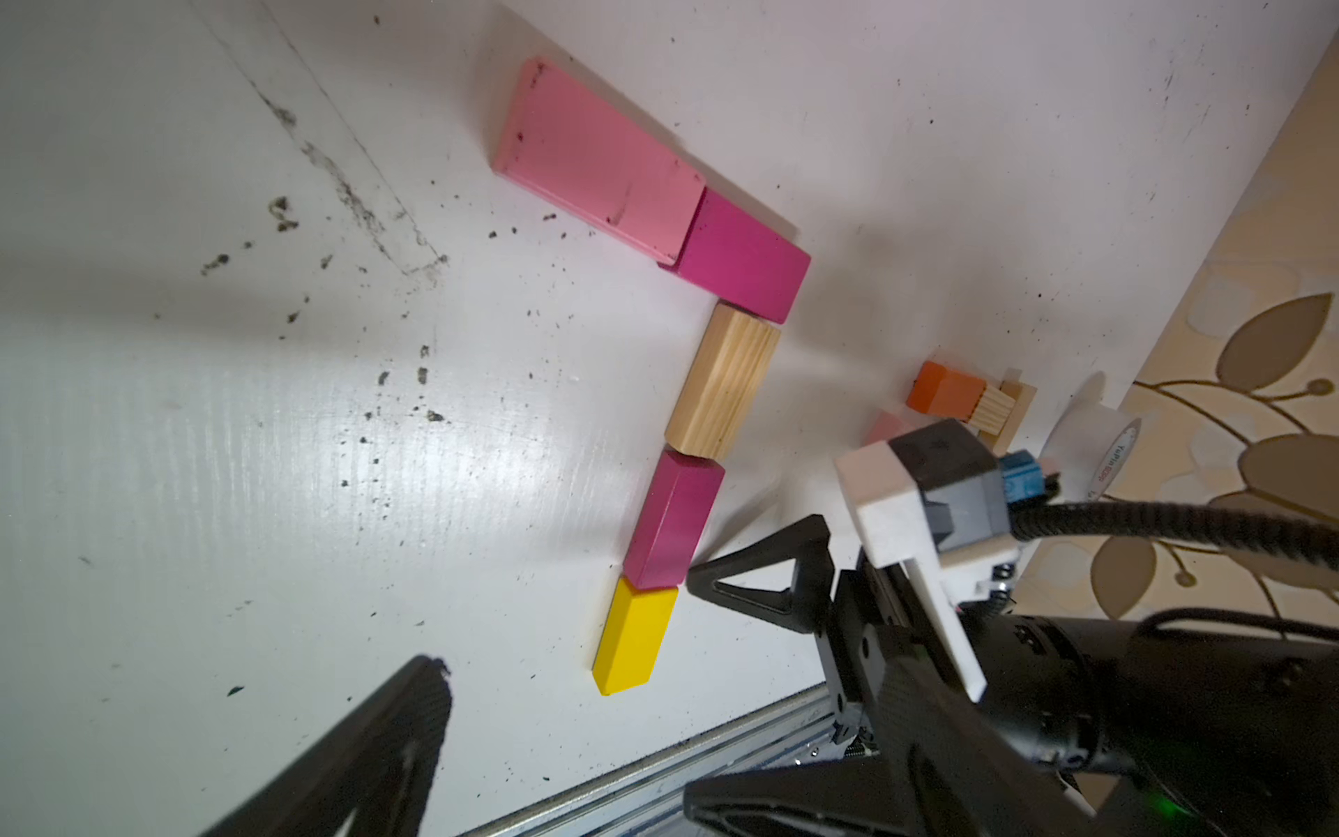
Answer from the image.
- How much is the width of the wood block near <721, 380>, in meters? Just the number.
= 0.031
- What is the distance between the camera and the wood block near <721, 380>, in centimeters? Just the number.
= 19.4
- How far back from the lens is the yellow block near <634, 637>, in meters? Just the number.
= 0.229
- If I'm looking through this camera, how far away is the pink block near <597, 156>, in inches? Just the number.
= 5.2
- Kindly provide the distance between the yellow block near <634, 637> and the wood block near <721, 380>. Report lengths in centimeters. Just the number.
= 12.7
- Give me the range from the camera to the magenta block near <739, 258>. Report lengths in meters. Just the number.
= 0.173
